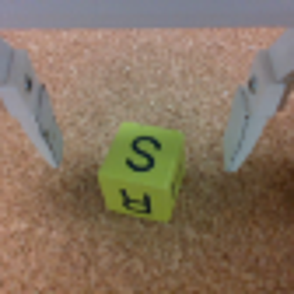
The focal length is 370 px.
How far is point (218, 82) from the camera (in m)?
0.26
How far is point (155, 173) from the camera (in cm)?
16.8
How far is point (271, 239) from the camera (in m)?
0.18
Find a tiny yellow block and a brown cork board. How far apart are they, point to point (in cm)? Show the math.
Tiny yellow block: at (141, 173), depth ≈ 16.8 cm
Brown cork board: at (225, 232), depth ≈ 18.5 cm
Offset across the image ≈ 5.2 cm
Depth offset = 18.5 - 16.8 = 1.7 cm
Straight-line distance = sqrt(offset across the image^2 + depth offset^2) = sqrt(5.2^2 + 1.7^2) = 5.5 cm
